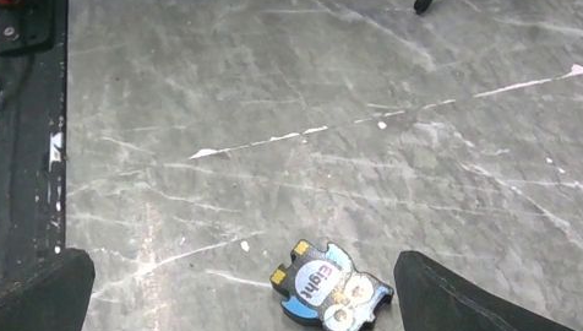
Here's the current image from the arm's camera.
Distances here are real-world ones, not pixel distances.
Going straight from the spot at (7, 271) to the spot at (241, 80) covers 24 cm.
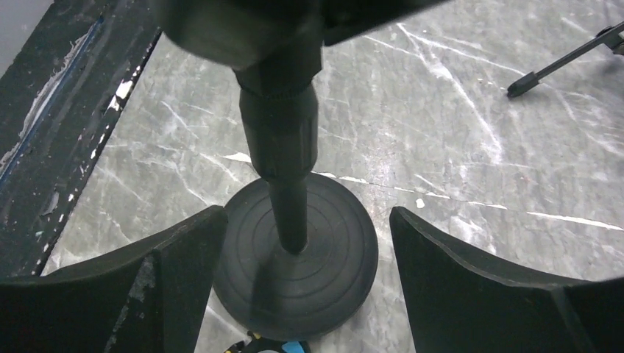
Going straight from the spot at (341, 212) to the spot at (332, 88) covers 11 cm.
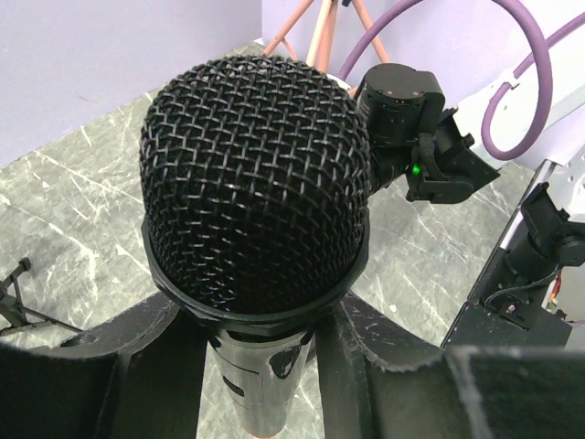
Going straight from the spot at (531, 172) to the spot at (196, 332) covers 79 cm.
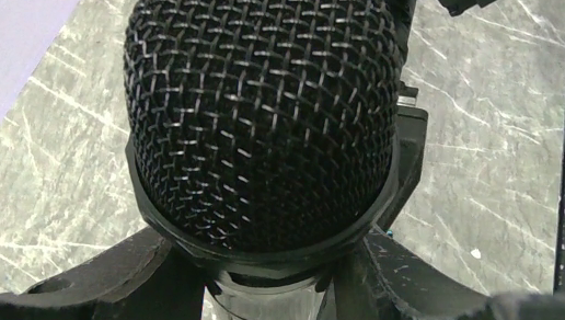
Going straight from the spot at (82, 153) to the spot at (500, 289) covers 51 cm.
